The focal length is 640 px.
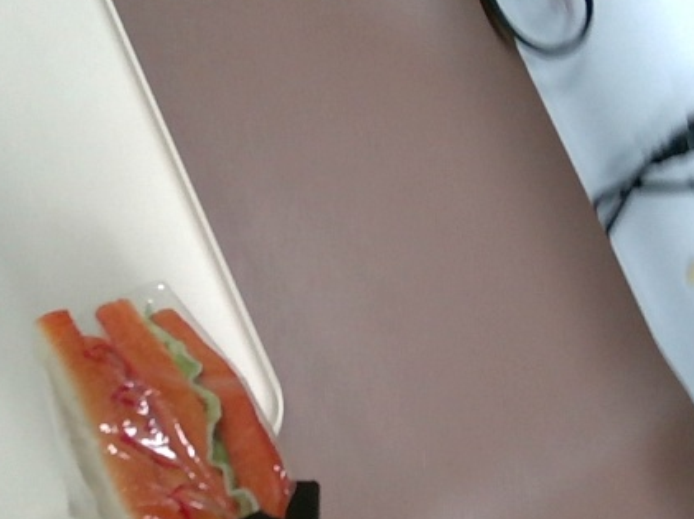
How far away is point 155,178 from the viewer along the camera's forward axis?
0.394m

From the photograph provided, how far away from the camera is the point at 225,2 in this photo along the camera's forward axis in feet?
1.346

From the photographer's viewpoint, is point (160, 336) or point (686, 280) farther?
point (686, 280)

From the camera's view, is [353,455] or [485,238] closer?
[353,455]

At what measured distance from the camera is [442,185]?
0.442m

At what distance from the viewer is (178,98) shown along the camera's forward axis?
40.0cm

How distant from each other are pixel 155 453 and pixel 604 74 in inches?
17.36

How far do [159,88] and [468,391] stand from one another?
28.7 cm

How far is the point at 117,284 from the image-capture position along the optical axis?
0.385 metres

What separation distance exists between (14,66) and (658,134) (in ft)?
1.477

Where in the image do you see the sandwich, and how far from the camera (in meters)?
[160, 429], 0.173 meters

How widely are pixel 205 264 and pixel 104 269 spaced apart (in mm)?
61

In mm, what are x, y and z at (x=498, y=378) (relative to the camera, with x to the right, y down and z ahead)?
(107, 84, 448)

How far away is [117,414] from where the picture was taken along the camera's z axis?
6.99 inches

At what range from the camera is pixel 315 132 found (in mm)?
422

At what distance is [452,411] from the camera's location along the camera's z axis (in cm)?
43.8

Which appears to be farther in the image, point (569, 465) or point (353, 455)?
point (569, 465)

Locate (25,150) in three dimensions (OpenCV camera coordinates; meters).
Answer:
(-0.192, -0.065, 0.375)
